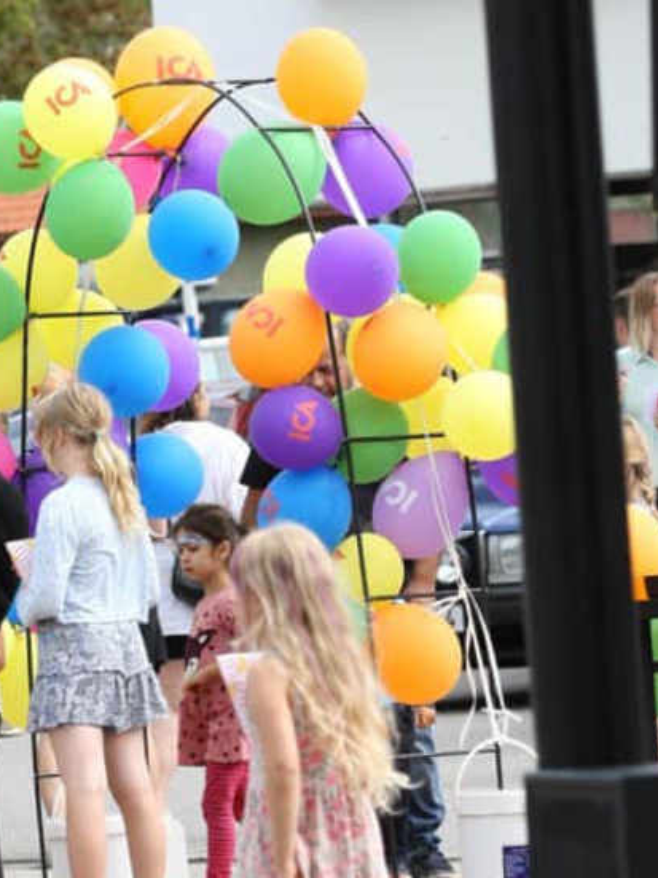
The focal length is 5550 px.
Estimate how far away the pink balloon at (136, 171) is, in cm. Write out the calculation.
Edge pixels: (118, 130), (155, 194)
Real span ≈ 25.8 cm
Span in the image = √((155 − 118)² + (194 − 130)²) = 74 px
Distance from the camera = focal length × real span ÷ span in the image = 5550 × 25.8 ÷ 74 = 1935.0 cm
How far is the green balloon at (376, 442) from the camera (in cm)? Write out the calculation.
Edge pixels: (360, 388), (360, 485)
Real span ≈ 31.7 cm
Span in the image = 485 − 388 = 97 px
Distance from the camera = focal length × real span ÷ span in the image = 5550 × 31.7 ÷ 97 = 1813.8 cm
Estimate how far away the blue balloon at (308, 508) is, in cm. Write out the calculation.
Edge pixels: (260, 507), (352, 507)
Real span ≈ 29.6 cm
Span in the image = 352 − 260 = 92 px
Distance from the camera = focal length × real span ÷ span in the image = 5550 × 29.6 ÷ 92 = 1785.7 cm
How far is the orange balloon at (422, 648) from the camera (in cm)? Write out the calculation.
Edge pixels: (414, 603), (414, 706)
Real span ≈ 32.6 cm
Span in the image = 706 − 603 = 103 px
Distance from the camera = focal length × real span ÷ span in the image = 5550 × 32.6 ÷ 103 = 1756.6 cm
